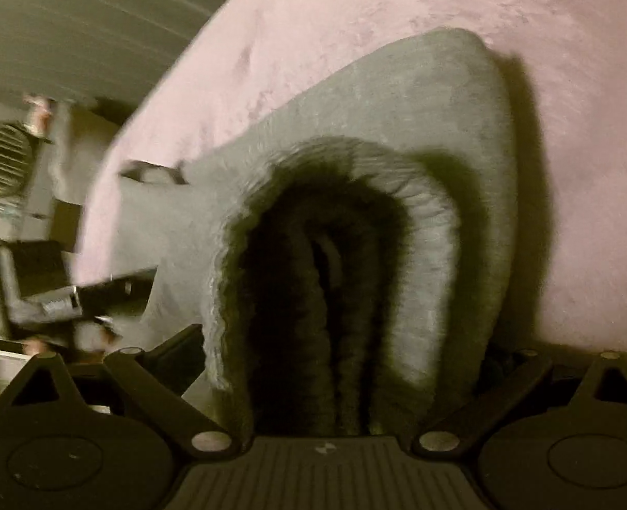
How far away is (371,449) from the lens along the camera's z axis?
5.7 cm

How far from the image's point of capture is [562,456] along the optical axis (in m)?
0.047

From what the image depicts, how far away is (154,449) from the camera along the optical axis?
0.054m

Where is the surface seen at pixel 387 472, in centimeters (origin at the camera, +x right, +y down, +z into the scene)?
(1.1, 3.4, 5.1)

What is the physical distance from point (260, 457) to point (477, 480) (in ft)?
0.114

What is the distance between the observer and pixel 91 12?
1.028 m

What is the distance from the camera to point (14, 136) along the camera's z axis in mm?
1537

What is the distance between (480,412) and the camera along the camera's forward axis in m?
0.065

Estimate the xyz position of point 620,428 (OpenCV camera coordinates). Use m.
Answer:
(0.056, 0.033, 0.048)

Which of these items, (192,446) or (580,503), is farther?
(192,446)

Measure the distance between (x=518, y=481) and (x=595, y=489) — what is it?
0.013 metres

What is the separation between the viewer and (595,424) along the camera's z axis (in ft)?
0.169

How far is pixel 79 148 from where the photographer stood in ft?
4.923

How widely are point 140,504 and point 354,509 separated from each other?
3.0 centimetres

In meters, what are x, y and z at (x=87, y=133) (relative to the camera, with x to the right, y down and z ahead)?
(-1.077, -0.564, 1.518)

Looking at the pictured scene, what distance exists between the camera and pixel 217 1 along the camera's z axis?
1.049 meters

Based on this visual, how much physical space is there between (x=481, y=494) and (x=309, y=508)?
2.5 cm

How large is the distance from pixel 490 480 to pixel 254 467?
36mm
